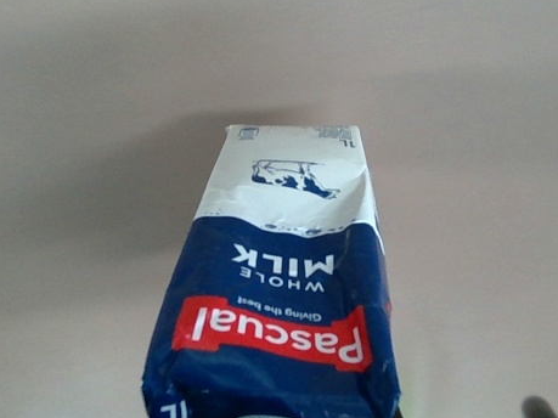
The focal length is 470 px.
[request] Which is farther out, the spot at column 279, row 171 or the milk carton at column 279, row 345? Write 'n/a' for anything that's not in the picture.
[reply] the spot at column 279, row 171
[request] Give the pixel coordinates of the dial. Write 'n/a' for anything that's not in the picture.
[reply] n/a
